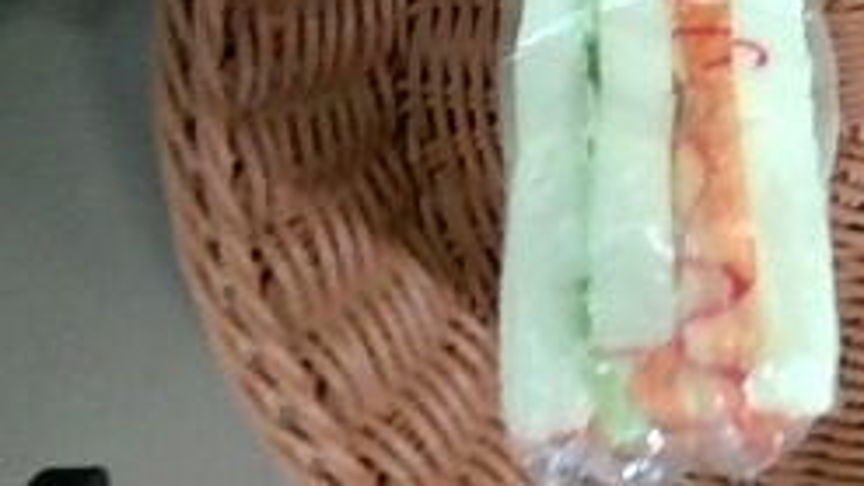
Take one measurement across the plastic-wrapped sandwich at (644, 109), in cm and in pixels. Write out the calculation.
True size ~ 5.4 cm
Edge pixels: (504, 112), (829, 107)
Size in pixels = sqrt((829 - 504)**2 + (112 - 107)**2) = 325 px
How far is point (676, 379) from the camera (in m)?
0.192
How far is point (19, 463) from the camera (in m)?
0.332
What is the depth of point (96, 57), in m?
0.317
